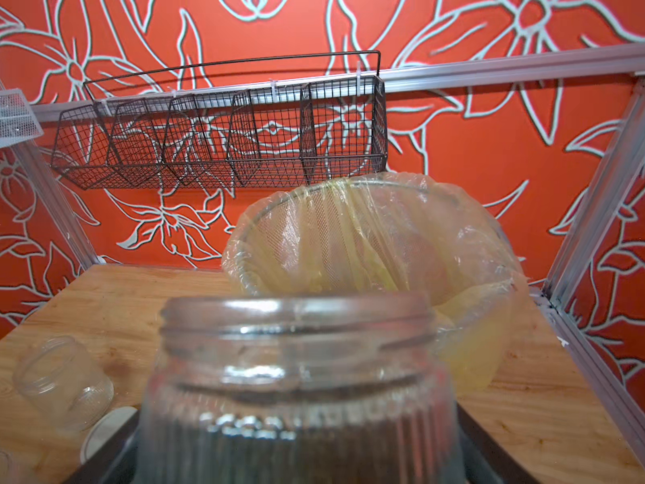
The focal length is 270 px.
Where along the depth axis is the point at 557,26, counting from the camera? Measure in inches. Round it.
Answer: 16 in
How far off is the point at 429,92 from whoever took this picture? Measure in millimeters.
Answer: 462 mm
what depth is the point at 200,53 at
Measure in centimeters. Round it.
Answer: 46 cm
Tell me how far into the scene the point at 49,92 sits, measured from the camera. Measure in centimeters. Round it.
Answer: 53 cm
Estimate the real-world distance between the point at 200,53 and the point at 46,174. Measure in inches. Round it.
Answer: 22 in
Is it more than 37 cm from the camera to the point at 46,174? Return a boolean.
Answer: true
